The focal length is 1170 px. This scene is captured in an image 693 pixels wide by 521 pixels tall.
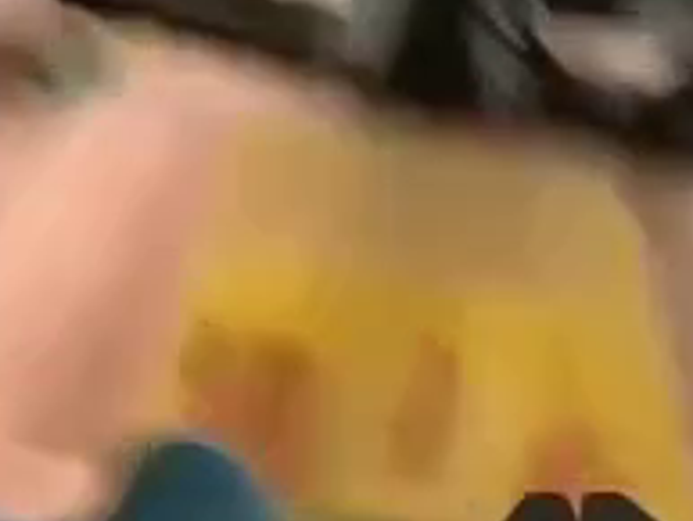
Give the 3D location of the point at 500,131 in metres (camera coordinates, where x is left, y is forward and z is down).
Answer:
(-0.098, 0.730, -0.080)

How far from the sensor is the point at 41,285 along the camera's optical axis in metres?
0.51

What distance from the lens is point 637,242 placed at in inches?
25.39

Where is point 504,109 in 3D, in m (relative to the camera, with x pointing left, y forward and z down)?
(-0.103, 0.752, -0.096)

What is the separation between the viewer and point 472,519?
0.44 meters

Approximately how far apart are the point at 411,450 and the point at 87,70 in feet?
1.10

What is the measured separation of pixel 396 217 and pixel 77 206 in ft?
0.52

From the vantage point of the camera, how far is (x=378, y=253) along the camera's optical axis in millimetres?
585

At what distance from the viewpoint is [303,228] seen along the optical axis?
0.59 meters

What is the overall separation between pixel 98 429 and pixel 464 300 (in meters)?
0.20

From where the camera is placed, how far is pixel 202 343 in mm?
496

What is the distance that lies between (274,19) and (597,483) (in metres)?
0.43

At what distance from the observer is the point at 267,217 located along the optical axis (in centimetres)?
59.1

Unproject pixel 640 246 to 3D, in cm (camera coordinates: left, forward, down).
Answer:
(-16.7, 64.5, -0.8)

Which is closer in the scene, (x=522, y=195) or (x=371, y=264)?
(x=371, y=264)

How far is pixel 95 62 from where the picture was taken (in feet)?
2.29

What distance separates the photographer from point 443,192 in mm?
648

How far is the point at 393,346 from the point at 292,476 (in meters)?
0.10

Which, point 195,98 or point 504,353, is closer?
point 504,353

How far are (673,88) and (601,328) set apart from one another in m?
0.25
